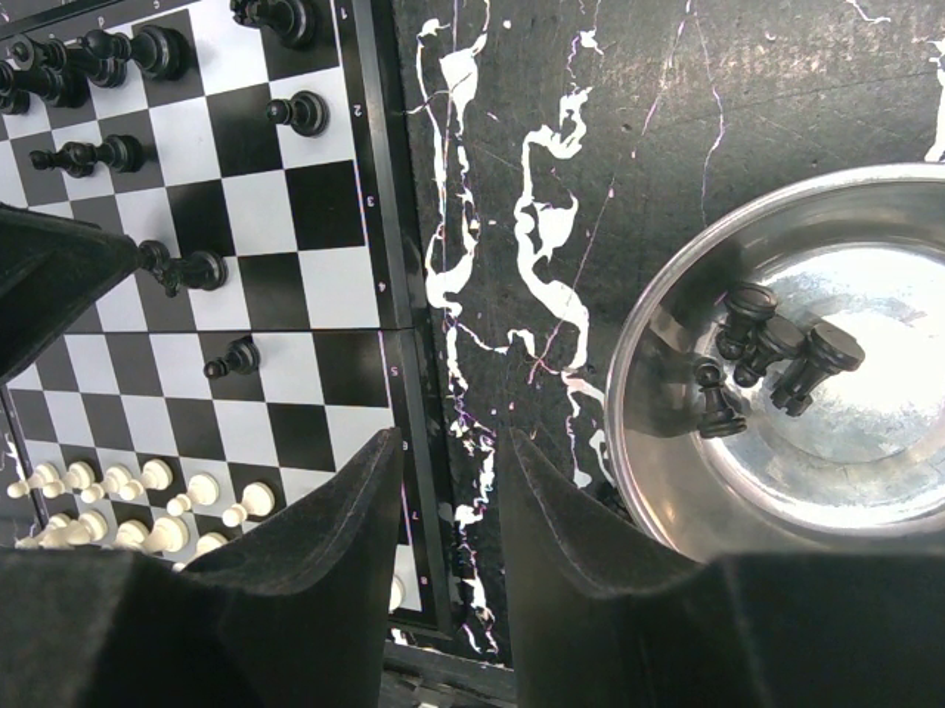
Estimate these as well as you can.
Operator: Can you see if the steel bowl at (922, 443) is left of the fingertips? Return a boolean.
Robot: false
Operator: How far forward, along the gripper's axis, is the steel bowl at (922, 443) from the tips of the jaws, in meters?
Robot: about 0.027 m
